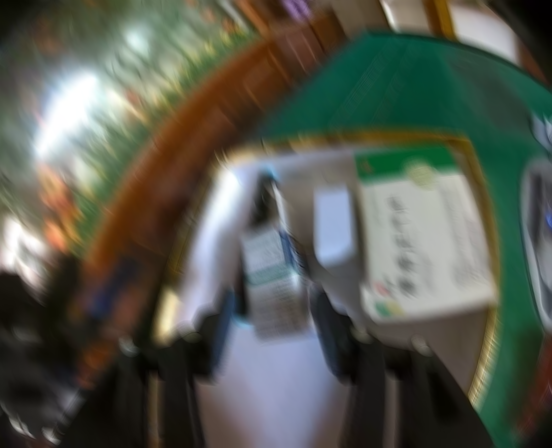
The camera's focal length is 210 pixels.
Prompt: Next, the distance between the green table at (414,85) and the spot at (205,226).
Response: 289 mm

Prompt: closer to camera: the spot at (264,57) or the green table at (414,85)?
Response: the green table at (414,85)

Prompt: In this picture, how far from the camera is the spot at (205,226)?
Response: 208 mm

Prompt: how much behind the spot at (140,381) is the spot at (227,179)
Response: 167 mm

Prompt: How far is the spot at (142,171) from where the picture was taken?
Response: 709 mm

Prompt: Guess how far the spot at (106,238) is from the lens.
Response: 682 mm

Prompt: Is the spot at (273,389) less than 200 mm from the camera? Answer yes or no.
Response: yes

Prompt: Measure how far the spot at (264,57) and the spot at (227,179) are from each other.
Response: 1098 mm

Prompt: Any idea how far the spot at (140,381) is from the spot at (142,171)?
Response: 876 mm

